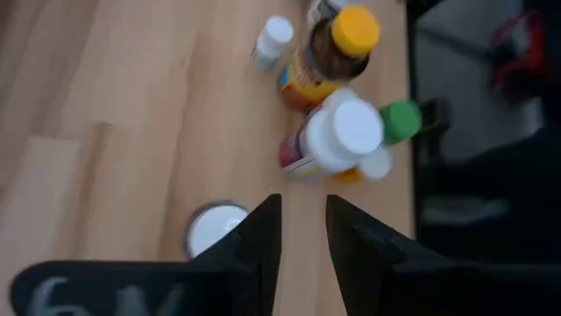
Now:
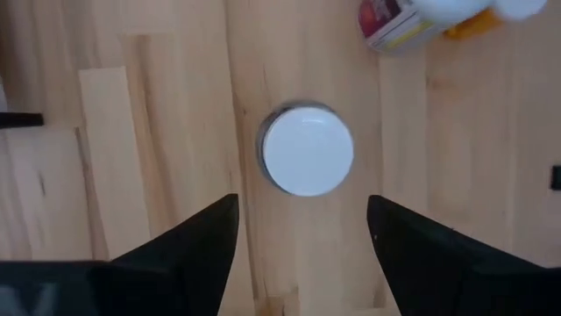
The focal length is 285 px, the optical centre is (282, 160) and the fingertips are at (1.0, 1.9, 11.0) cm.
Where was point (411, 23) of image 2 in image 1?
[311, 165]
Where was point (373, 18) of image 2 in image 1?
[287, 156]
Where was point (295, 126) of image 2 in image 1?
[221, 220]
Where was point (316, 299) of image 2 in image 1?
out of view
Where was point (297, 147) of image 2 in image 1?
[218, 235]
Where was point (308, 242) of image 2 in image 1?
out of view
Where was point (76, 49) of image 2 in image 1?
[40, 117]
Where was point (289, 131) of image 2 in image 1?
[215, 222]
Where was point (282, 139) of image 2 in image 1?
[206, 231]
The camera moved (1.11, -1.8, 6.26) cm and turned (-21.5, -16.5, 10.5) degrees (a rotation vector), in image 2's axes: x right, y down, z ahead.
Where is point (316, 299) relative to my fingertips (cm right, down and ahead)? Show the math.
Same point in image 1: out of view, so can't triangulate
Depth ≈ 30.9 cm
Right of the camera = (x − centre x) × depth / focal length = (316 − 282) × 30.9 / 285 = 3.7 cm
Down from the camera = (y − centre y) × depth / focal length = (299 − 160) × 30.9 / 285 = 15.1 cm
From the fingertips = (right, down, depth) − fingertips = (3.7, 15.1, 30.9) − (1.0, 1.9, 11.0) = (2.7, 13.2, 19.9) cm
Between the fingers? no
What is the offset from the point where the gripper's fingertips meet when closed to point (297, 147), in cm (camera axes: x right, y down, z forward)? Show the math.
Same point in image 1: (218, 235)
Lens distortion: small
Corrected for the turn = (218, 235) rotated by (21.5, 16.5, -10.5) degrees = (307, 128)
Shift in y = 128 − 147 = -19 px
Pixels from centre = 128 − 160 = -32 px
Depth = (focal length × move down − pixels from centre × move ahead) / shift = (285 × (-1.8) − (-32) × 6.26) / (-19) = (-513 − (-200.32)) / (-19) = -312.68 / (-19) = 16.5 cm
Right of the camera = (x − centre x) × depth / focal length = (297 − 282) × 16.5 / 285 = 0.9 cm
Down from the camera = (y − centre y) × depth / focal length = (147 − 160) × 16.5 / 285 = -0.8 cm
From the fingertips = (right, down, depth) − fingertips = (0.9, -0.8, 16.5) − (1.0, 1.9, 11.0) = (-0.1, -2.7, 5.5) cm
Between the fingers? no
